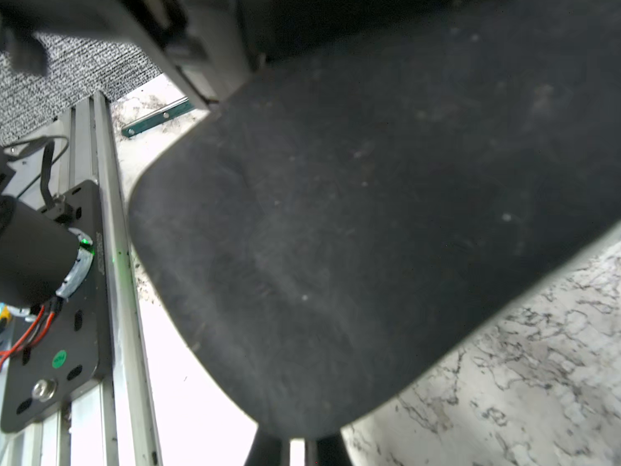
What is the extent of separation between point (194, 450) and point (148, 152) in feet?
0.91

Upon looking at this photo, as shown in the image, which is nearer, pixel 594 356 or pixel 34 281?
pixel 594 356

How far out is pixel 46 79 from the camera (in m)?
0.39

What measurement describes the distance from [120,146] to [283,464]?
1.221 feet

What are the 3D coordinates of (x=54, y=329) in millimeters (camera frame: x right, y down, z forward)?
(-185, 65, 193)

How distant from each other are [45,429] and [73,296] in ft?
0.26

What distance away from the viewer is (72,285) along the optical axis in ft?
0.67

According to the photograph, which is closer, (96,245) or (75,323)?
(75,323)

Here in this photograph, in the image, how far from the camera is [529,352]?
139 millimetres

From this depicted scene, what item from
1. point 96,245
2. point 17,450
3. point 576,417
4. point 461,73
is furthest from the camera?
point 96,245

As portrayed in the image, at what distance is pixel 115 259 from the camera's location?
8.84 inches

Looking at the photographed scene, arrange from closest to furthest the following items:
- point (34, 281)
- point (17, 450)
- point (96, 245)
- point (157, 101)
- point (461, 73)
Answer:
point (461, 73) < point (17, 450) < point (34, 281) < point (96, 245) < point (157, 101)

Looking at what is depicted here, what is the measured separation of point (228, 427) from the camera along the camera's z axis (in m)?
0.15

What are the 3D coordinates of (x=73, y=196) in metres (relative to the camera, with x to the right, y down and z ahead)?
(-0.237, -0.034, 0.266)

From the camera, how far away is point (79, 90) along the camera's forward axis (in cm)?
41.2

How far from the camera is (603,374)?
0.13 m

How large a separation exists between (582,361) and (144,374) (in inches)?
9.26

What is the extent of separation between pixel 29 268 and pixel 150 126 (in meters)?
0.20

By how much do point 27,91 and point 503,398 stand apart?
0.62 metres

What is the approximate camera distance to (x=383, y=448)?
130 mm

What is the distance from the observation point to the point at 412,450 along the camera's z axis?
128mm

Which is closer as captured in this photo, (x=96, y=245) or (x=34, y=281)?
(x=34, y=281)

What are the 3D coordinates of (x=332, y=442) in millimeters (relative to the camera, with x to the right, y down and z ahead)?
(5, 46, 66)
